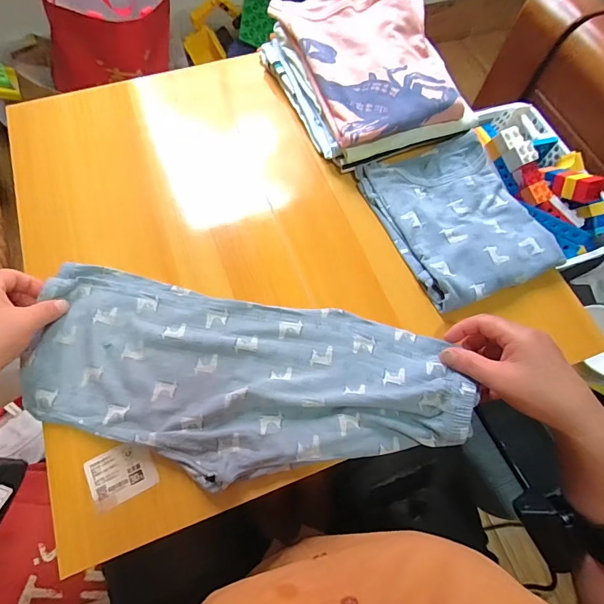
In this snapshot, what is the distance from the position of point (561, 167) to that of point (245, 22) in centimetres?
86.1

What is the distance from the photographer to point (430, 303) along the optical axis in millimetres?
440

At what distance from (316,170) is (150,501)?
0.425 meters

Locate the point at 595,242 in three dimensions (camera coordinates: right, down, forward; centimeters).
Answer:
(48.0, -9.7, 62.5)

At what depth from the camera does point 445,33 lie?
1.324 m

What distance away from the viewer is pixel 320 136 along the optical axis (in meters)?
0.516

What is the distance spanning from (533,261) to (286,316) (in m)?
0.297

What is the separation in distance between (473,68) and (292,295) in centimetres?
133.2

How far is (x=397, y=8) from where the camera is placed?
53.0 cm

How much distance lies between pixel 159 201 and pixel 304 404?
31.4 centimetres

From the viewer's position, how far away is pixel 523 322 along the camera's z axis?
48.2 cm

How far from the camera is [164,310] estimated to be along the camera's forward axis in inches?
16.55

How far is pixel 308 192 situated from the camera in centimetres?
49.4

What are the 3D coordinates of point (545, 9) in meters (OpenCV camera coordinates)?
(0.440, -0.528, 0.688)

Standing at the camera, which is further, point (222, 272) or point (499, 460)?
point (499, 460)

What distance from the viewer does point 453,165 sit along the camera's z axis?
0.503 m

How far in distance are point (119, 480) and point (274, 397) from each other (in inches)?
6.43

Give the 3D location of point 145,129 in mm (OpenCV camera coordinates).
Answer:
(-222, -243, 538)

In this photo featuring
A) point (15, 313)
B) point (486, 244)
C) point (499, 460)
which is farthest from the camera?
point (499, 460)

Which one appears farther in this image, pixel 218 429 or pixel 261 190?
pixel 261 190

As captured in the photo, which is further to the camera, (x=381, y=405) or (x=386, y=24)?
(x=386, y=24)

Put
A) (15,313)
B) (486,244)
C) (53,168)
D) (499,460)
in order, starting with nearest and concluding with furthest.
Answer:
(15,313) → (486,244) → (53,168) → (499,460)

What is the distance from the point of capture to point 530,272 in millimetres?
446
